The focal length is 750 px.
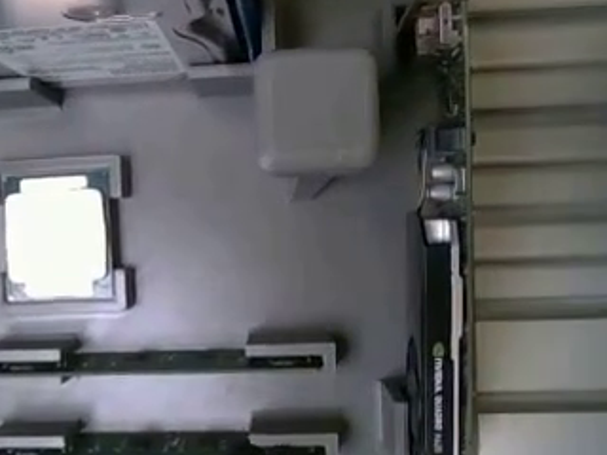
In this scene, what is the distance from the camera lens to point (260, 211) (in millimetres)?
312

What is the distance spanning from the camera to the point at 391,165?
312mm

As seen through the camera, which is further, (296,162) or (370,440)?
(370,440)

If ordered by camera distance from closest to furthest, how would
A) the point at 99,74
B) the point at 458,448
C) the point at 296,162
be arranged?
the point at 296,162, the point at 458,448, the point at 99,74

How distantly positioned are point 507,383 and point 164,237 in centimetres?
15.6

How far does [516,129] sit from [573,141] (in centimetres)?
2.3

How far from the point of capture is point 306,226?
0.31 meters

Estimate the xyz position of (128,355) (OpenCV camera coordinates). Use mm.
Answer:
(-75, 55, 310)

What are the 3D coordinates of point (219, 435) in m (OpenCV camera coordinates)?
(-0.035, 0.087, 0.307)

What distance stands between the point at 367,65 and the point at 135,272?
0.17 meters

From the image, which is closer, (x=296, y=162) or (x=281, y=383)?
(x=296, y=162)

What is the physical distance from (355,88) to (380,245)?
14.5 cm

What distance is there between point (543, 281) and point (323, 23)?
0.458ft

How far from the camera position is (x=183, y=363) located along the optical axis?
304 millimetres

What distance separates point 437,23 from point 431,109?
69mm

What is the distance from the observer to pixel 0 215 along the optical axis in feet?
1.02

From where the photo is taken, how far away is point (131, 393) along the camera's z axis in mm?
311

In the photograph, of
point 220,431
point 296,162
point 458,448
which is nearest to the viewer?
point 296,162

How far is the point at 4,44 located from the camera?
230mm

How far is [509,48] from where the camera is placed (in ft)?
1.05

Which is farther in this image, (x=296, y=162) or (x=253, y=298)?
(x=253, y=298)

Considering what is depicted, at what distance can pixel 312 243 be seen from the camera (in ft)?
1.02

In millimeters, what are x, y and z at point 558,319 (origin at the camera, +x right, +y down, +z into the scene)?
(104, 38, 321)
